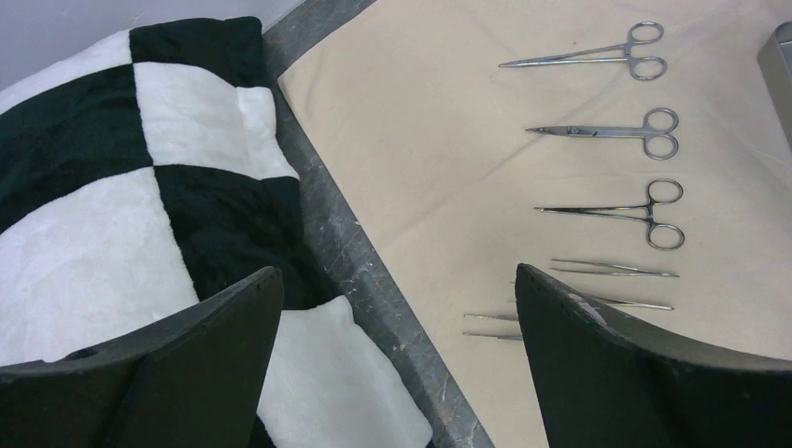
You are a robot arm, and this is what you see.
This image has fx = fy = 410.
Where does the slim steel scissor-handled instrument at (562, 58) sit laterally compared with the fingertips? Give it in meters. Right: 0.175 meters.
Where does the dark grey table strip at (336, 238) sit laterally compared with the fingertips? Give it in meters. Left: 0.070 meters.
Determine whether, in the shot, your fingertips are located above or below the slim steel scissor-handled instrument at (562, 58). Below.
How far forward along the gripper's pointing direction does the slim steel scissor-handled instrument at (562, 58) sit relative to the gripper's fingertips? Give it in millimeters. About 327 millimeters.
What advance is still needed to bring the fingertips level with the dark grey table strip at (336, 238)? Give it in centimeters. About 19.5 centimeters.
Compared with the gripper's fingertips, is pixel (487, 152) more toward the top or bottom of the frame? Top.
